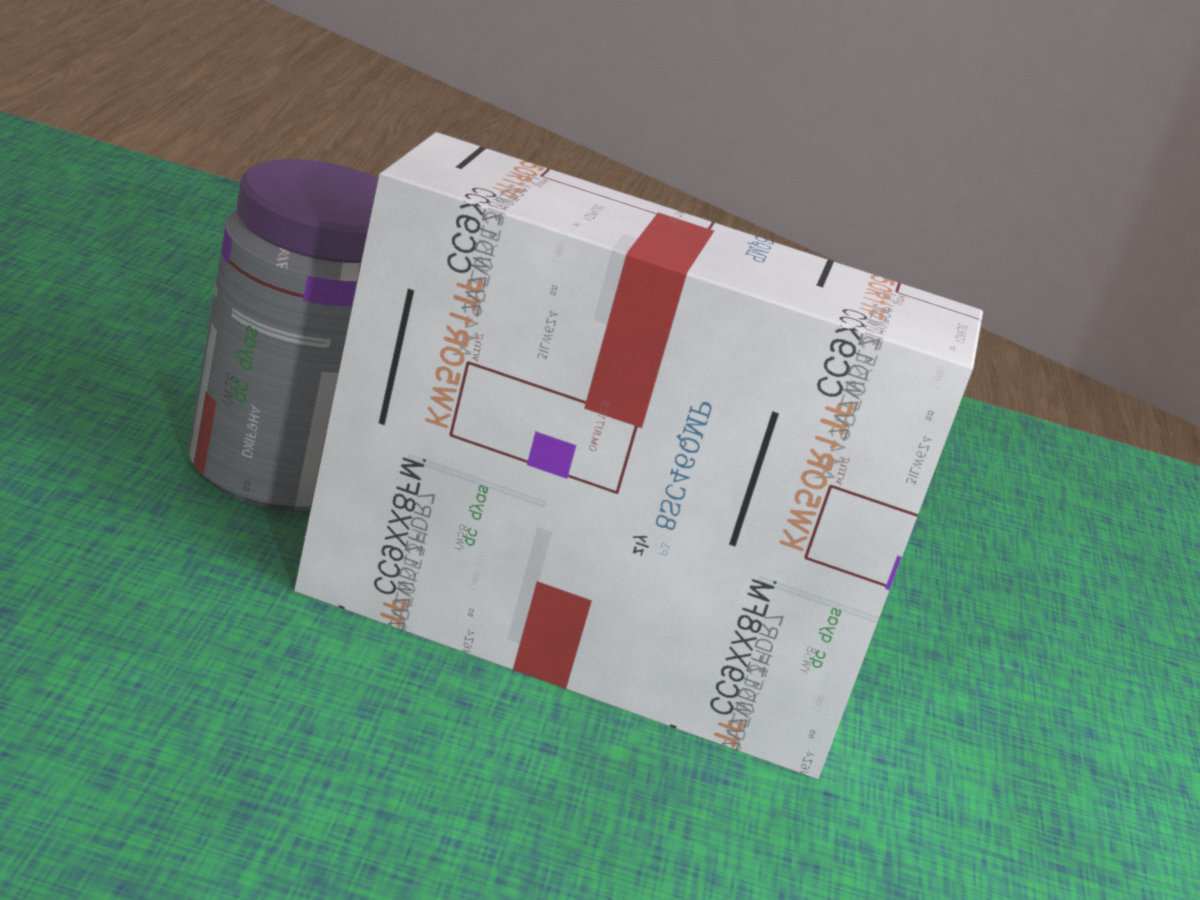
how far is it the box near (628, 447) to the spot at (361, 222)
138 millimetres
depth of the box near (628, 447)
620 millimetres
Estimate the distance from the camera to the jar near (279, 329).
682 millimetres
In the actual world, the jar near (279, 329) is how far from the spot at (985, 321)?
3205 millimetres
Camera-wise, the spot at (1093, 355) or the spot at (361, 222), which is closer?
The spot at (361, 222)
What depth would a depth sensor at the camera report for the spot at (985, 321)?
3751 millimetres
